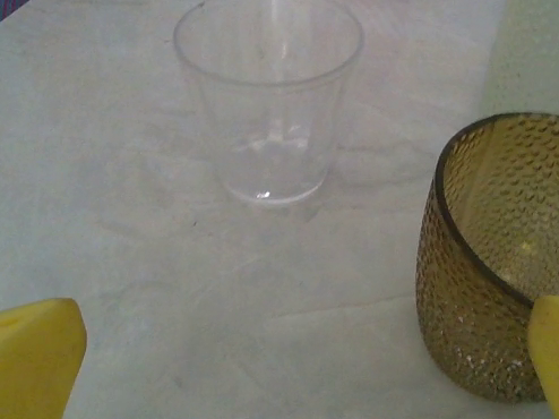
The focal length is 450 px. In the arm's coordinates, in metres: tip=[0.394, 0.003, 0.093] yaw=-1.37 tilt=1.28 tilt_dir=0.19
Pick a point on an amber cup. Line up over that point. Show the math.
Amber cup: at (545, 267)
Where the gripper would land: below the picture
Offset right in the picture ≈ 0.086 m
Offset up in the picture ≈ 0.042 m
Picture right, in the arm's axes = (cos(yaw), sin(yaw)) = (cos(-1.37), sin(-1.37)) = (0.199, -0.980)
Picture up, in the arm's axes = (-sin(yaw), cos(yaw)) = (0.980, 0.199)
Move = offset right · picture right + offset up · picture up = 0.086 · (0.199, -0.980) + 0.042 · (0.980, 0.199) = (0.058, -0.076) m
Target = tip + move = (0.394, 0.003) + (0.058, -0.076) = (0.452, -0.073) m
Length of the move = √(0.058² + (-0.076)²) = 0.096 m
Lined up before the move (within 0.02 m)? 0.096 ≥ 0.02, so no
